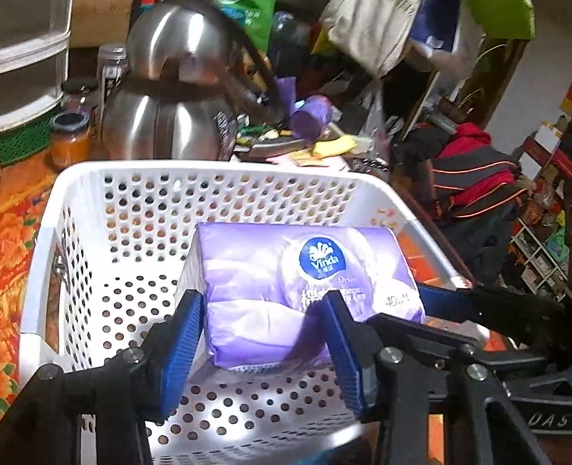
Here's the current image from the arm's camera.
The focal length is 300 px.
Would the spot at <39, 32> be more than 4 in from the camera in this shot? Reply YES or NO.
YES

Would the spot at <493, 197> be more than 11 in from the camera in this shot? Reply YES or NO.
YES

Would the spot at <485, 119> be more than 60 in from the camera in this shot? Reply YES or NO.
YES

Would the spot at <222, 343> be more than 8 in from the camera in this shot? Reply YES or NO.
NO

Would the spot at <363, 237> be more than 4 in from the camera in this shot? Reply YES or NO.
YES

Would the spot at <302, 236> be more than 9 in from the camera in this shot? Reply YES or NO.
NO

